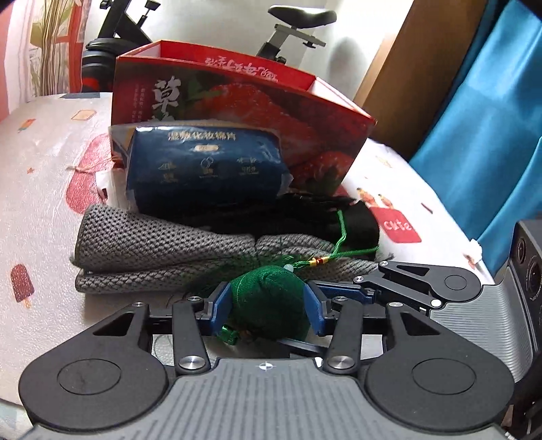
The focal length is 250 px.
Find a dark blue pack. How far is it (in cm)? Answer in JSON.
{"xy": [206, 169], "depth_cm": 18.2}
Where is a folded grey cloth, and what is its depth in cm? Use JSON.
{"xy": [162, 250], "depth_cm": 16.0}
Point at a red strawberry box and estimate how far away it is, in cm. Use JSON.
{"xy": [264, 111], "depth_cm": 24.7}
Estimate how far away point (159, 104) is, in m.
0.218
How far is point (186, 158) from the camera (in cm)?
17.8
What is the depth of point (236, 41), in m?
0.916
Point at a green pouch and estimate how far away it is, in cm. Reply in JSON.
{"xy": [271, 298], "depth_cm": 13.2}
